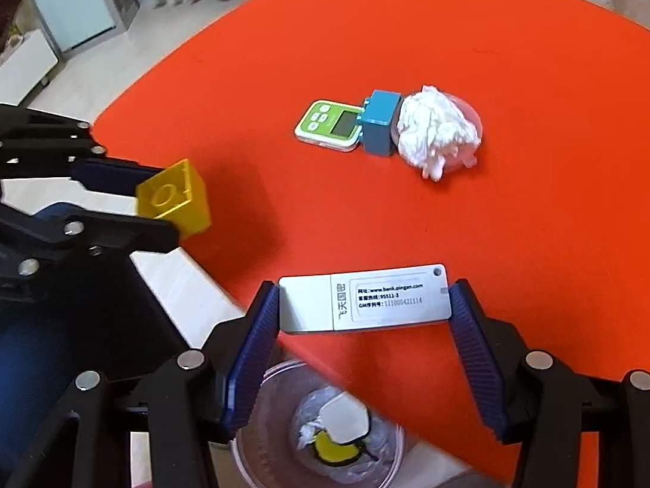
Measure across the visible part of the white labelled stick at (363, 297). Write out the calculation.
Real size ≈ 1.9 cm
Opposite edges: (361, 271), (366, 330)
Size in pixels = √((366 − 361)² + (330 − 271)²) = 59 px
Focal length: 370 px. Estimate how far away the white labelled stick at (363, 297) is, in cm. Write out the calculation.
Distance from the camera = focal length × real size ÷ size in pixels = 370 × 1.9 ÷ 59 = 11.9 cm
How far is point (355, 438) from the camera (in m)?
0.475
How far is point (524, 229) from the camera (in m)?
0.209
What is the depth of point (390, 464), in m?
0.440
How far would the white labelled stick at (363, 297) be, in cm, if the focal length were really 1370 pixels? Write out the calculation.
Distance from the camera = focal length × real size ÷ size in pixels = 1370 × 1.9 ÷ 59 = 44.1 cm
